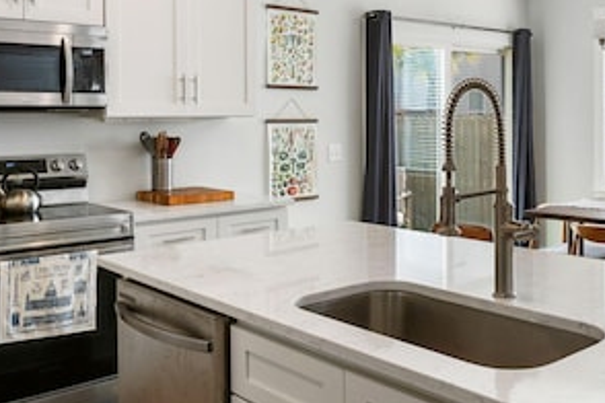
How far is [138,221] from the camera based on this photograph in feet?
11.9

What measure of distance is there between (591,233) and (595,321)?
2.52 meters

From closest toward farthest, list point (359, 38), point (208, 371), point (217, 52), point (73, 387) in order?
1. point (208, 371)
2. point (73, 387)
3. point (217, 52)
4. point (359, 38)

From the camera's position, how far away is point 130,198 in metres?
4.19

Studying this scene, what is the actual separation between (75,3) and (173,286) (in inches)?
79.5

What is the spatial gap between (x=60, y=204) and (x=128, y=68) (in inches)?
29.5

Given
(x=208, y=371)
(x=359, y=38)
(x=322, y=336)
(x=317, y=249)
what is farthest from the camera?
(x=359, y=38)

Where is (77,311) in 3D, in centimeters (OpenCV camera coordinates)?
(-94, 45, 338)

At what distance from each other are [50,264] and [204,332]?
150cm

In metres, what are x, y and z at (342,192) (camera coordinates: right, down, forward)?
(0.29, -0.07, 5.15)

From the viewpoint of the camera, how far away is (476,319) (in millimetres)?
1846

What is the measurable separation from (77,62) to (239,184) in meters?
1.36

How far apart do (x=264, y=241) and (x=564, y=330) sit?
1.27 m

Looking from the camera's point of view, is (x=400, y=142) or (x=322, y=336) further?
(x=400, y=142)

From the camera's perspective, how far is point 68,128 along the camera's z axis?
3966 millimetres

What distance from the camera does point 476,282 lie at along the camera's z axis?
6.47ft

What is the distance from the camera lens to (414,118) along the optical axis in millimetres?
5499

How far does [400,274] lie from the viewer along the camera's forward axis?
211 cm

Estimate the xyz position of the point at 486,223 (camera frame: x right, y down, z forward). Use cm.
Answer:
(149, 18, 594)

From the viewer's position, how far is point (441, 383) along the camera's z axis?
129cm

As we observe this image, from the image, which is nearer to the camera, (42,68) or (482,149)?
(42,68)

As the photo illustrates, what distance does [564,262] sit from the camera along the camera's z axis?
2.20 meters

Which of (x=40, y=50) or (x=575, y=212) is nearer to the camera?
(x=40, y=50)
